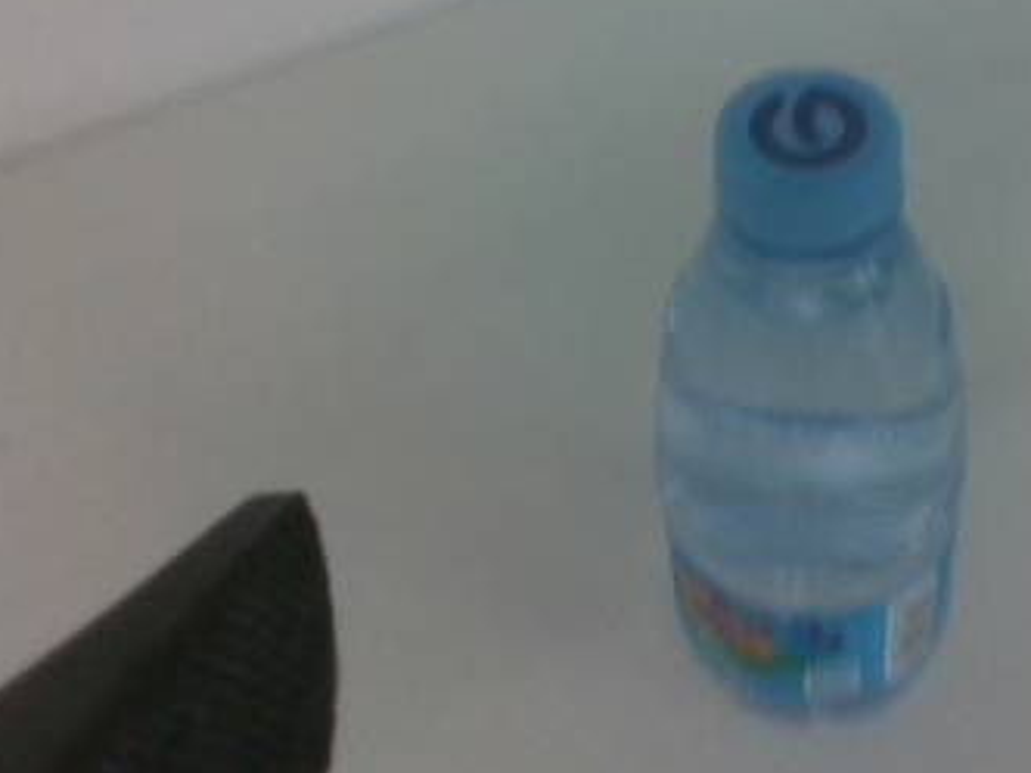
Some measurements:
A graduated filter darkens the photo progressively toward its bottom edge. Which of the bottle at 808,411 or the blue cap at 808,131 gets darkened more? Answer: the bottle
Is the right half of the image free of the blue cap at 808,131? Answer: no
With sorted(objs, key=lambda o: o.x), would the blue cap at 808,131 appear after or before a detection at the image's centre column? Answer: after
